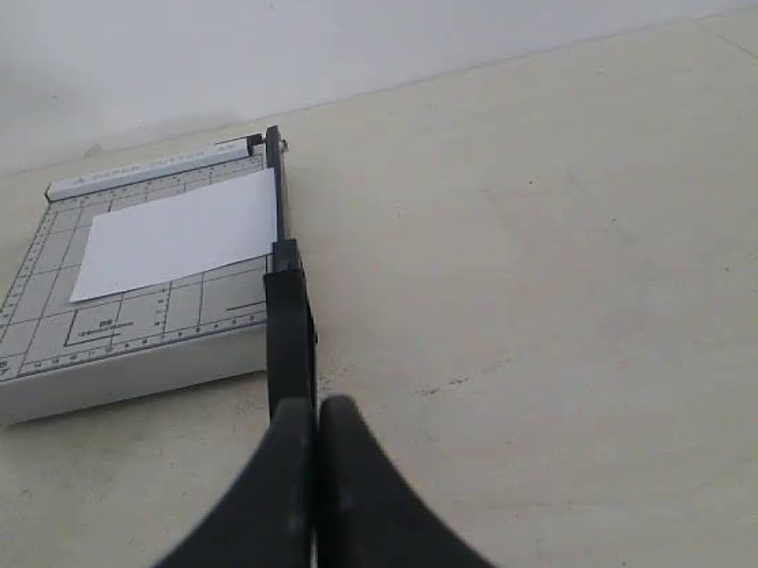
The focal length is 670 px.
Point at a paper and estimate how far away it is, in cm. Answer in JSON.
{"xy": [153, 243], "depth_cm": 44.6}
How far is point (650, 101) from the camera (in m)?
0.524
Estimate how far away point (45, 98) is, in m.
0.641
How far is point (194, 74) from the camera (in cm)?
63.3
